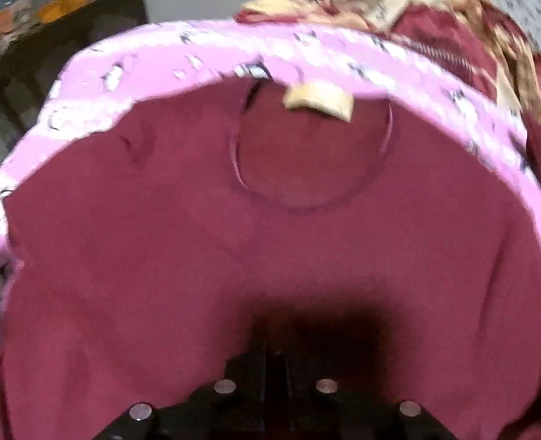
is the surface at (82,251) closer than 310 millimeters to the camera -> yes
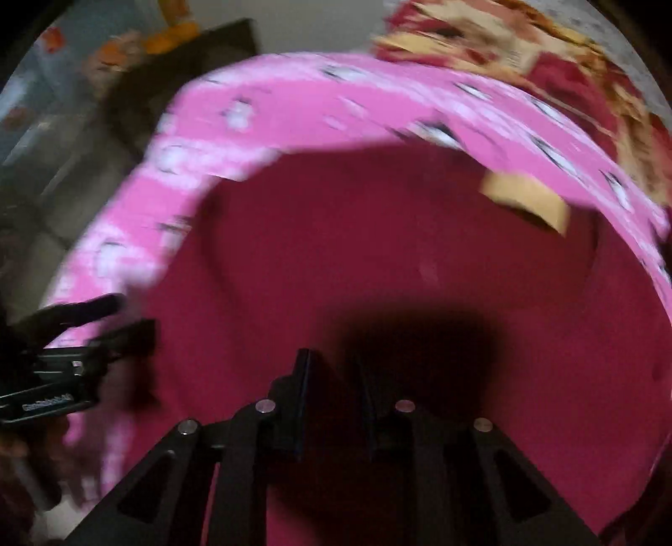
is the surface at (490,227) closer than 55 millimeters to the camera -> no
